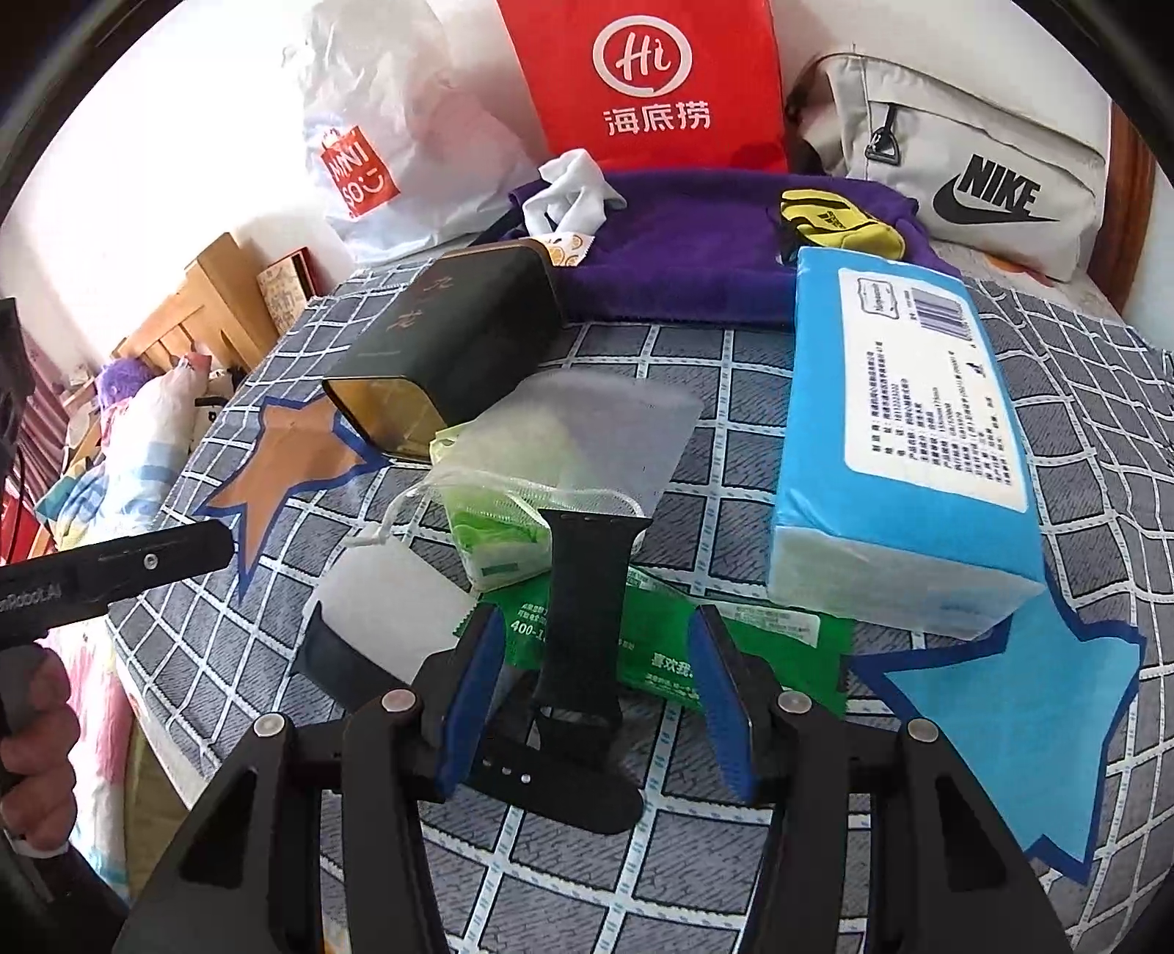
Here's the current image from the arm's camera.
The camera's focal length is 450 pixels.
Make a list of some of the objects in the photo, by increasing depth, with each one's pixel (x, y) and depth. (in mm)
- blue tissue pack: [905, 497], 98 mm
- green plastic packet: [806, 651], 131 mm
- black box: [479, 321], 190 mm
- yellow black pouch: [823, 218], 240 mm
- purple cloth: [693, 246], 289 mm

